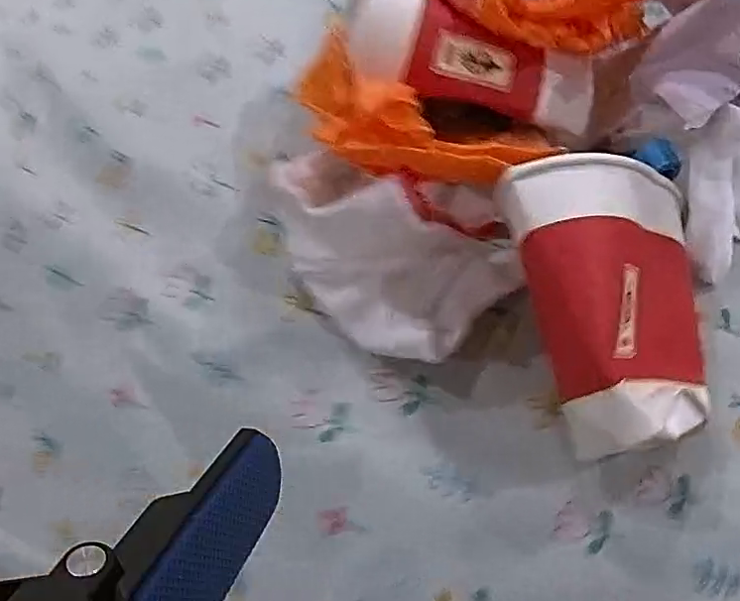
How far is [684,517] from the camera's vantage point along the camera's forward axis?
0.18m

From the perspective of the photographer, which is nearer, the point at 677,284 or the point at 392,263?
the point at 677,284

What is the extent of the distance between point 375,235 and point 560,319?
0.07m

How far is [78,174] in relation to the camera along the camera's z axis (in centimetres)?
28.4

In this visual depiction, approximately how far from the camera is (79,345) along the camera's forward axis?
0.24 meters

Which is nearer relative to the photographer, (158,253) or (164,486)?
(164,486)

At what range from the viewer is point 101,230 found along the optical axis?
0.27m

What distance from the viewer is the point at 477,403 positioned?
208 millimetres

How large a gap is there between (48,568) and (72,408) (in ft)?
0.22

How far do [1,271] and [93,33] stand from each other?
164 mm

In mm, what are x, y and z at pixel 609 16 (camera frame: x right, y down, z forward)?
(83, -104, 192)

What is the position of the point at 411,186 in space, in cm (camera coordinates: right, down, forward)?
(1.3, -3.6, 19.0)

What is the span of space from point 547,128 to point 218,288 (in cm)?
14.1

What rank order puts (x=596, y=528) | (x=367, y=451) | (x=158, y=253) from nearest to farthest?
(x=596, y=528)
(x=367, y=451)
(x=158, y=253)

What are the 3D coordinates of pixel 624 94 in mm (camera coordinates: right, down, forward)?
(92, -77, 202)

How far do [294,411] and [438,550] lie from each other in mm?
70

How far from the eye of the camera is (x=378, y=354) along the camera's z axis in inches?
8.55

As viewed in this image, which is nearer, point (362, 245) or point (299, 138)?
point (362, 245)

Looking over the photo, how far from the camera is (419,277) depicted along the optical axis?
212 mm

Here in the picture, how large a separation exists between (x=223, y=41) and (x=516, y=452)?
25.6cm

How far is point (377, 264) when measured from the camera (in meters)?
0.21

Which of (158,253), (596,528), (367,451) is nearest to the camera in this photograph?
(596,528)

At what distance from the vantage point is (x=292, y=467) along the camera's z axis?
0.21 m
